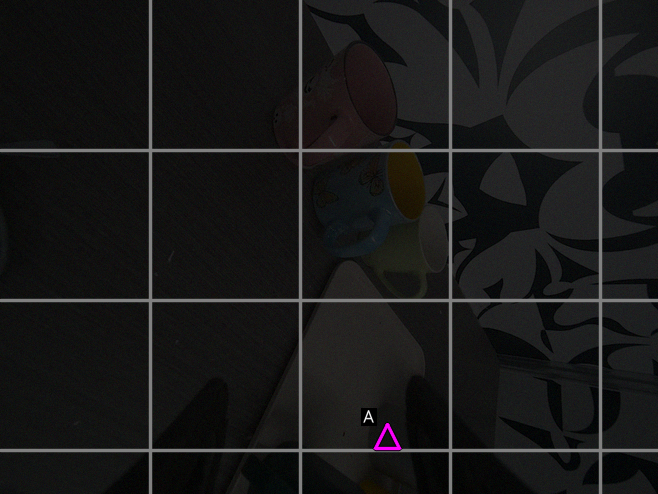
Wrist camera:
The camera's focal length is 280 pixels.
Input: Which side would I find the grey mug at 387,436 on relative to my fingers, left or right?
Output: For the grey mug at 387,436, it's right.
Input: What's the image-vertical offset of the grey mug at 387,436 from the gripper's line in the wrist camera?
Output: Offset is 30.4cm down.
